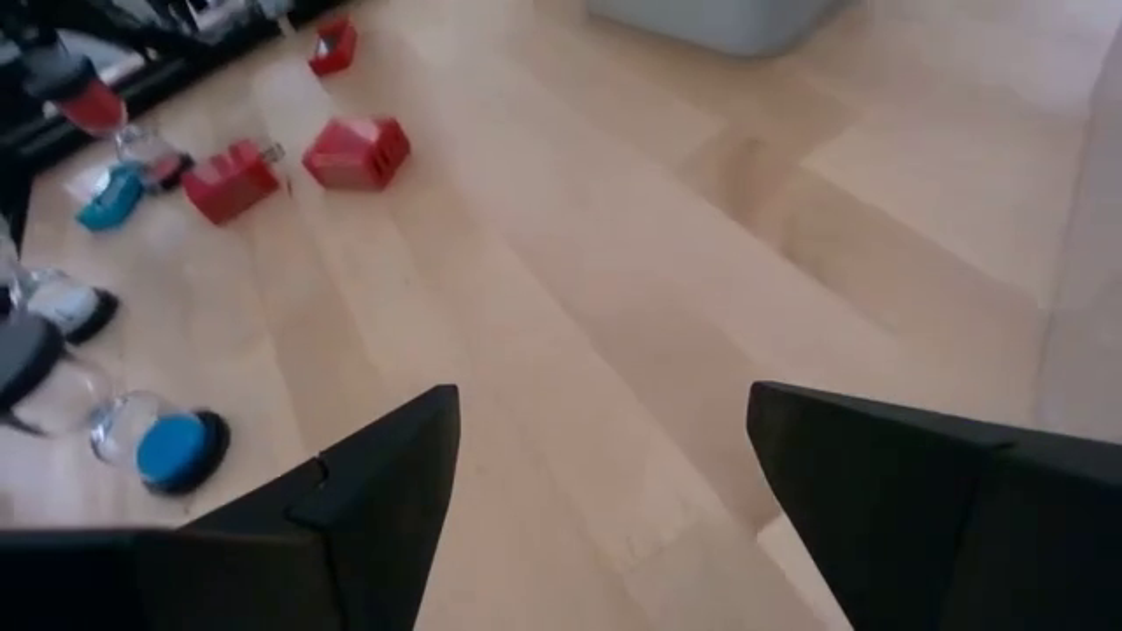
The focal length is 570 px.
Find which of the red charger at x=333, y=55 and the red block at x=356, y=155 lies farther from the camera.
The red charger.
